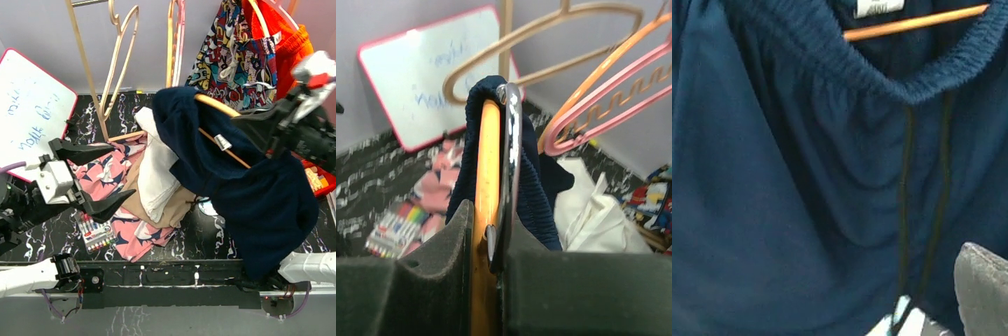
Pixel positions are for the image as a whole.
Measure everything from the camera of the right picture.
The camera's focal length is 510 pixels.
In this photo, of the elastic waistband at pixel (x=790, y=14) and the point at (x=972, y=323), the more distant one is the elastic waistband at pixel (x=790, y=14).
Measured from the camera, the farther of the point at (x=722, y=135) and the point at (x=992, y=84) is the point at (x=992, y=84).
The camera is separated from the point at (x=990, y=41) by 300 mm.
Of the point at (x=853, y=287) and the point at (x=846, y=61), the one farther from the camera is the point at (x=853, y=287).
